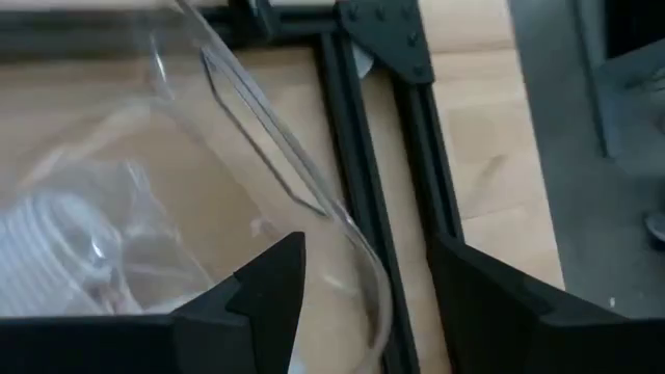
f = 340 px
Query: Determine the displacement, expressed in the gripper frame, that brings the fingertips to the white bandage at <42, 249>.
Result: Shift 163 millimeters to the left, 34 millimeters down and 53 millimeters forward.
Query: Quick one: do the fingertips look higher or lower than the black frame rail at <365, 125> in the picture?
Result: The fingertips are lower in the picture.
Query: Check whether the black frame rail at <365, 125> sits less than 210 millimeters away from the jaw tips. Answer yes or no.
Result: Yes.
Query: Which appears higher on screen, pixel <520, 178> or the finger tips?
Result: In the image, pixel <520, 178> appears higher than the finger tips.
